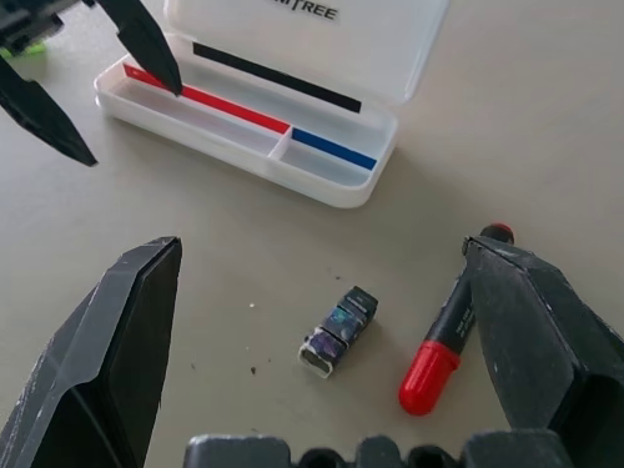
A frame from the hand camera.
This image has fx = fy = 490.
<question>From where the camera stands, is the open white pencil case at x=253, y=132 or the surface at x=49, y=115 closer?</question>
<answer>surface at x=49, y=115</answer>
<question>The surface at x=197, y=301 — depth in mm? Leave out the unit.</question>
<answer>243</answer>
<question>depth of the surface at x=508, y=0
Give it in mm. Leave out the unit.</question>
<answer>489</answer>
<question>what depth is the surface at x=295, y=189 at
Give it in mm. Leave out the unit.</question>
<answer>295</answer>
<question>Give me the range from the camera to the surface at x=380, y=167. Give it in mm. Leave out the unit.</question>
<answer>301</answer>
